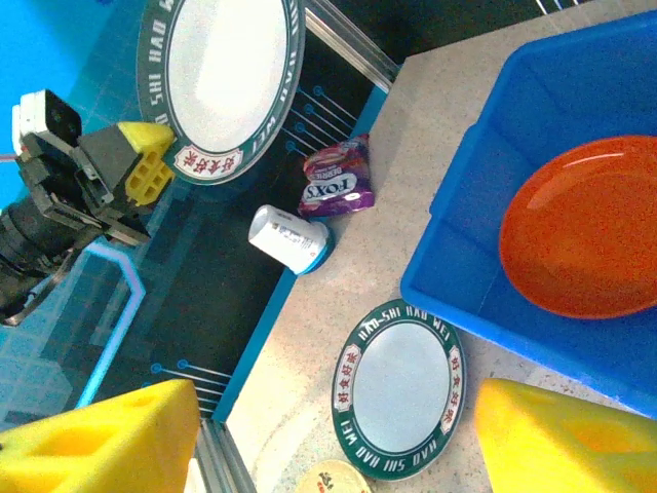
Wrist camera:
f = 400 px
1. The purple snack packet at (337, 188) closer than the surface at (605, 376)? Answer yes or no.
no
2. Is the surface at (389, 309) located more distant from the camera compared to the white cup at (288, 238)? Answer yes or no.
no
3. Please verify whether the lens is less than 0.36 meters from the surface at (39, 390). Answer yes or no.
no
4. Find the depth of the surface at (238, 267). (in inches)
It's about 28.1 inches away.
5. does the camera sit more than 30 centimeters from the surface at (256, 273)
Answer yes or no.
yes
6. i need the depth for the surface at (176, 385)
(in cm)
Maybe 8.5 centimeters.
